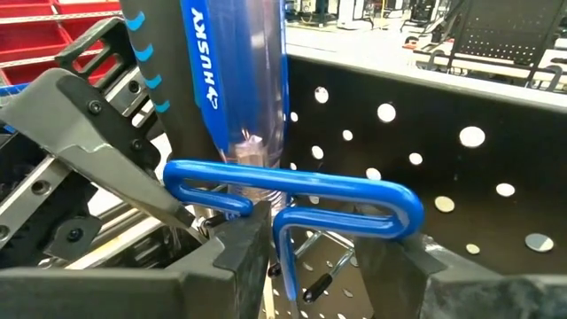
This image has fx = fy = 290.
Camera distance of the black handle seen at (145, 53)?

0.117 metres

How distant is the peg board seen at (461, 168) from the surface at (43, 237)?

0.182 metres

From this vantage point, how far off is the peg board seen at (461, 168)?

0.110 metres

